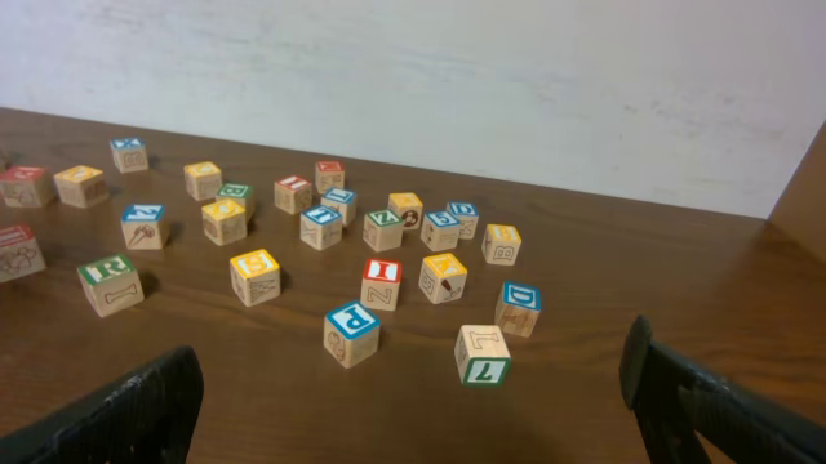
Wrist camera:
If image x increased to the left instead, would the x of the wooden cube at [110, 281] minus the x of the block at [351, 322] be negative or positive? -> positive
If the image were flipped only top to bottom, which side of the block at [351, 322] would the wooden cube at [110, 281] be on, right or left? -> left
